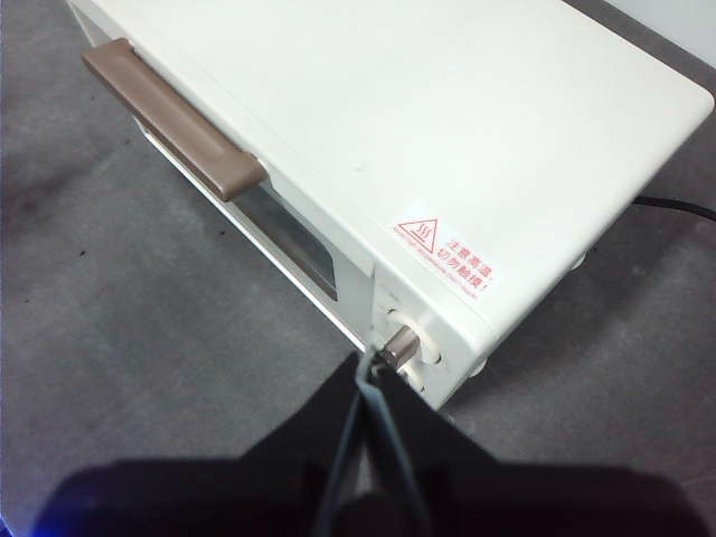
Compare the depth of the oven located at x=426, y=133 and the spot at x=67, y=404. Which is farther? The spot at x=67, y=404
How much distance separates the camera from the spot at x=34, y=289, in cm? Roughly 42.5 cm
Find the depth of the spot at x=337, y=434. Answer in cm. Roughly 8.6 cm
